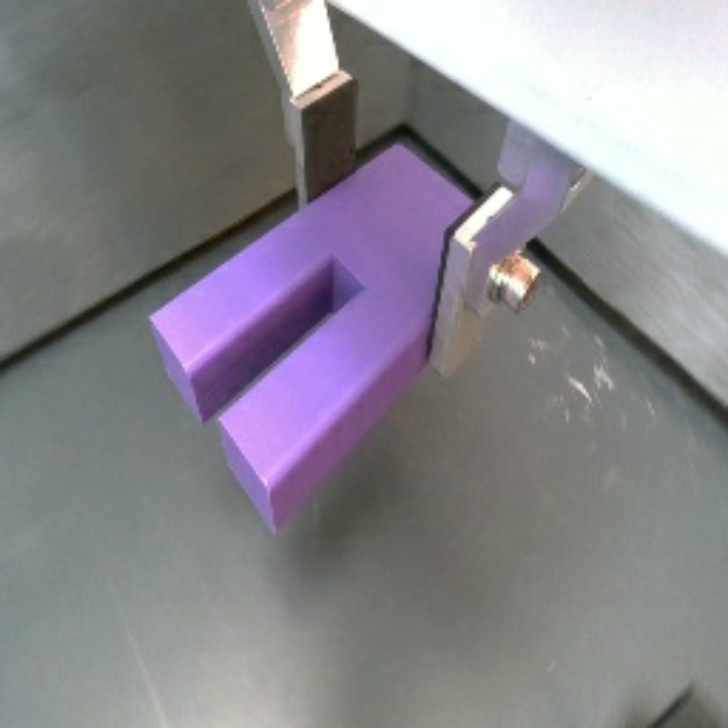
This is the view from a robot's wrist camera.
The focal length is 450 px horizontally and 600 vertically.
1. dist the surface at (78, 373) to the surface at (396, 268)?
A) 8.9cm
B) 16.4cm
B) 16.4cm
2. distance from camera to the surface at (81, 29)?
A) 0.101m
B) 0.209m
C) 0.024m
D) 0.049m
B) 0.209m
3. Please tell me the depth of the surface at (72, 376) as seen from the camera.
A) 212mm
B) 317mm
A) 212mm
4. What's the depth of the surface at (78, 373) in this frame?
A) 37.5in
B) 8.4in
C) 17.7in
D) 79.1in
B) 8.4in
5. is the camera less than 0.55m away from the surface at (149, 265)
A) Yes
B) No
A) Yes
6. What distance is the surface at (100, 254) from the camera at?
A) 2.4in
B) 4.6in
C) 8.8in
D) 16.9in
C) 8.8in
